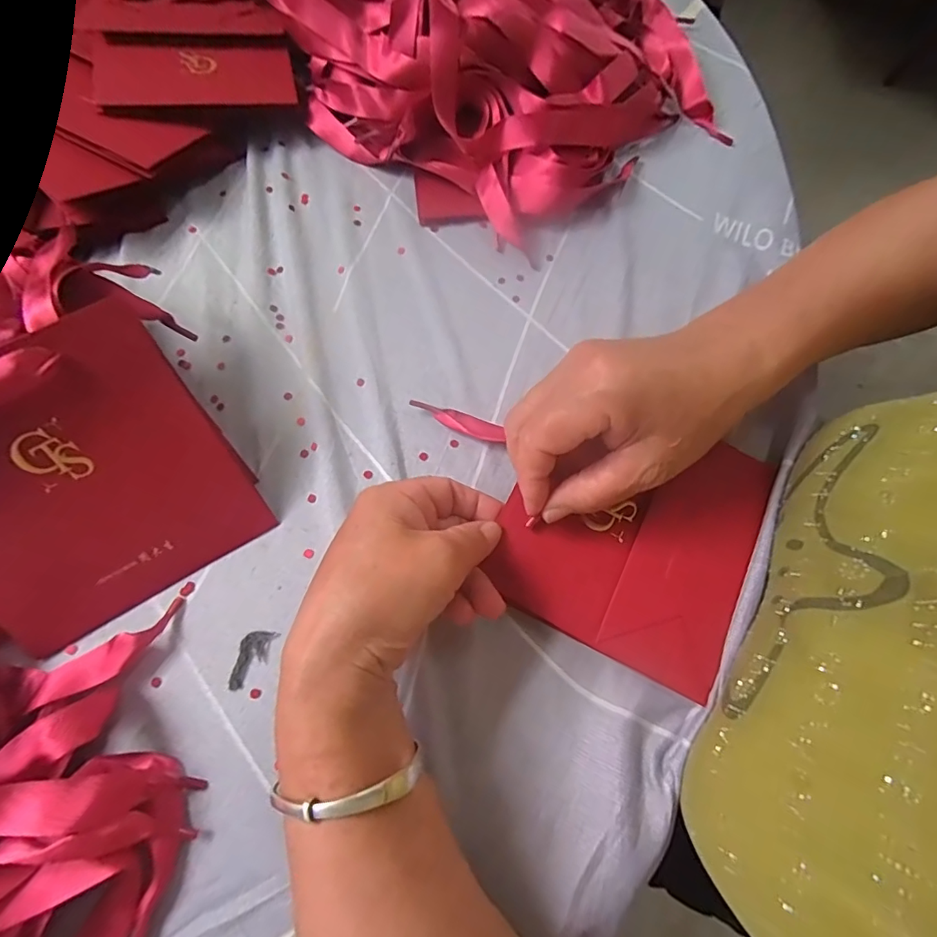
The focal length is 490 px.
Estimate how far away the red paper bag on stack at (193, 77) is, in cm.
37.6
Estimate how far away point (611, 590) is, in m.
0.256
